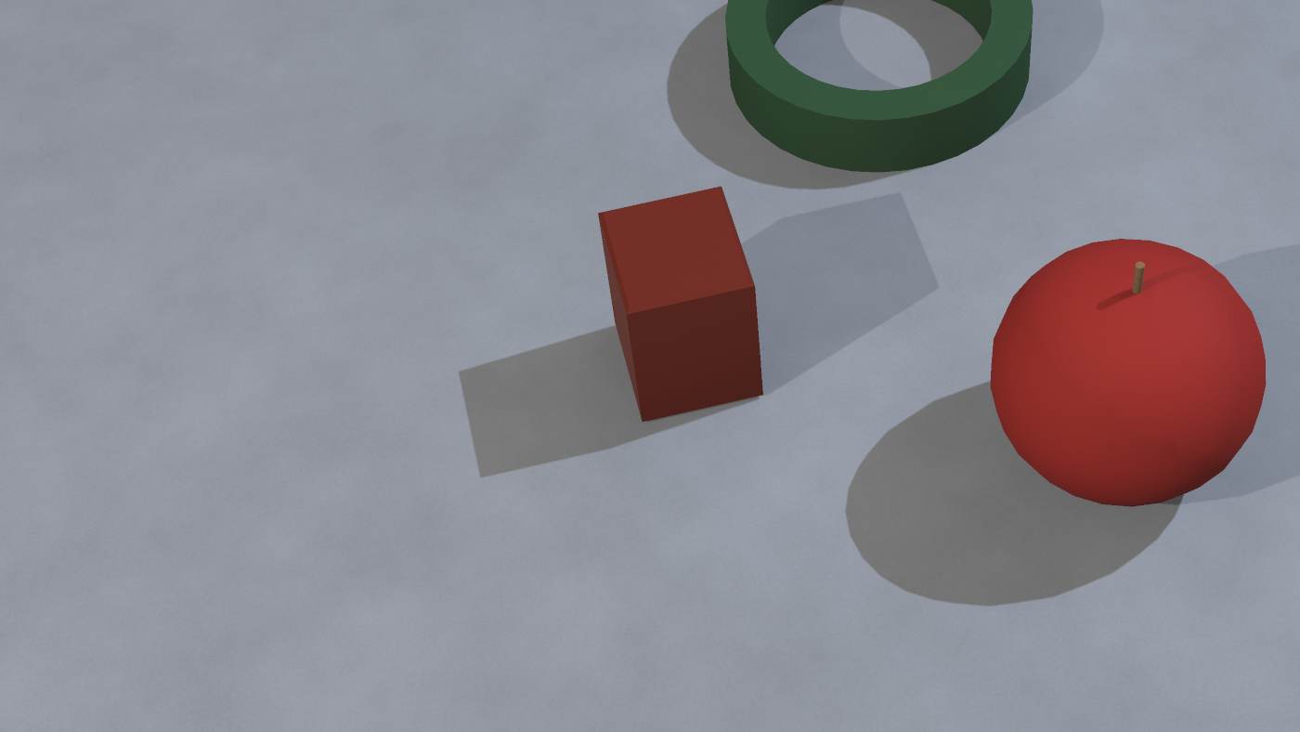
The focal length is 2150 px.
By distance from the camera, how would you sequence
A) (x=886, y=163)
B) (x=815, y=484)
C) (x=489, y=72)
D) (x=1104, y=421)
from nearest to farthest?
(x=1104, y=421), (x=815, y=484), (x=886, y=163), (x=489, y=72)

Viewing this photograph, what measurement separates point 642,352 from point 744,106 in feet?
0.45

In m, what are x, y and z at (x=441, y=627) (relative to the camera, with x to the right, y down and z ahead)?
(-0.059, 0.075, 0.612)

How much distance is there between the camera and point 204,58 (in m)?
0.78

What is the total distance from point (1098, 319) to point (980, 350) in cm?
8.7

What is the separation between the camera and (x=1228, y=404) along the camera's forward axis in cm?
57.5

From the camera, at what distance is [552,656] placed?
1.979 feet

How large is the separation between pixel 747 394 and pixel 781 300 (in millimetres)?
42

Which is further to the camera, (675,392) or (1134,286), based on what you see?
(675,392)

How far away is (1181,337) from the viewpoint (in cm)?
57.0

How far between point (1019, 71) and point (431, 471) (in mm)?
237

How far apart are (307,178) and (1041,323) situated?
273mm

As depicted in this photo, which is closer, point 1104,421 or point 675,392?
point 1104,421

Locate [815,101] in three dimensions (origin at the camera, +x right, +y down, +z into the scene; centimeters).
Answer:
(5.4, -8.6, 70.0)

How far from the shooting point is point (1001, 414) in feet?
1.98

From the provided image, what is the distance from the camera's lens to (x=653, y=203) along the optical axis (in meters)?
0.64

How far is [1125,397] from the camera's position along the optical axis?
569mm

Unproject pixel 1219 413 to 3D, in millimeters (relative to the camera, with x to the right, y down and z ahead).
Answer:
(152, 13, 574)

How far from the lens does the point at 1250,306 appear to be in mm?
661

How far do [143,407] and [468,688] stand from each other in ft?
0.50

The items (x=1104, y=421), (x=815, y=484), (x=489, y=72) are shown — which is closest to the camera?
(x=1104, y=421)

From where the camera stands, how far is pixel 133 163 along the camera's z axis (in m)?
0.74
